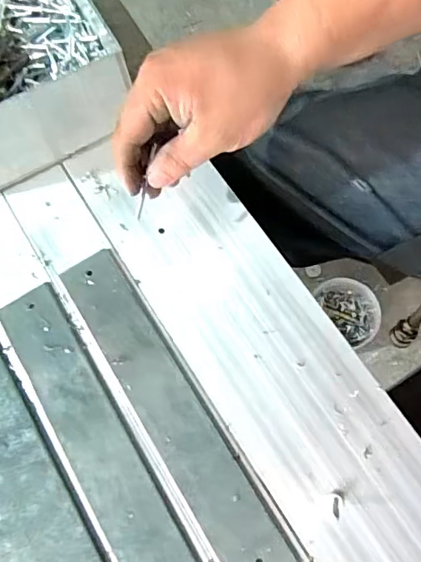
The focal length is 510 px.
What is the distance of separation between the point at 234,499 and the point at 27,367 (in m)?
0.166

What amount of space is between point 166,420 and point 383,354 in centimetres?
63.2

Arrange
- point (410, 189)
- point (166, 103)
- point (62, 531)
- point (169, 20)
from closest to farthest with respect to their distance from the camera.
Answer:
point (166, 103) → point (62, 531) → point (410, 189) → point (169, 20)

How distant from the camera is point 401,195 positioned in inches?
15.66

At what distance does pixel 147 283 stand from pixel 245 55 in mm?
174

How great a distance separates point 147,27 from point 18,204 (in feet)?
2.870

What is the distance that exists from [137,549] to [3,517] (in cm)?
8.7

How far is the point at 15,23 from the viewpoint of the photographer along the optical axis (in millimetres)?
424

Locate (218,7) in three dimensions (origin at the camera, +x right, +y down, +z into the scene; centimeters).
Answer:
(2.0, -63.6, 114.4)

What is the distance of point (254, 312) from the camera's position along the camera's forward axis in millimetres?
370

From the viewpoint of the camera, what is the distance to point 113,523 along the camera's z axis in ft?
1.092

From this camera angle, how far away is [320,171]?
0.416 m

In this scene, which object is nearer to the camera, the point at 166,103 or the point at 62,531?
the point at 166,103

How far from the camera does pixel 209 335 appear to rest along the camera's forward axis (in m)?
0.363

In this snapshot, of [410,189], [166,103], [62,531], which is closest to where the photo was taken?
[166,103]

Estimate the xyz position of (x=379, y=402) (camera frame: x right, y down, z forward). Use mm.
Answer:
(114, 81, 345)

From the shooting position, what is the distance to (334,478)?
33.6cm

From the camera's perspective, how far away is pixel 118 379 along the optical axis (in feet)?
1.178

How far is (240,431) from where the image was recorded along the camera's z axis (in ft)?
1.141

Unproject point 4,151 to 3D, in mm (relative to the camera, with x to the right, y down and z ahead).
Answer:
(-151, -96, 380)

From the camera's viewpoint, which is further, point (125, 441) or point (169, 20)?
point (169, 20)

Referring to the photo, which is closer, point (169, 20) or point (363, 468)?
point (363, 468)
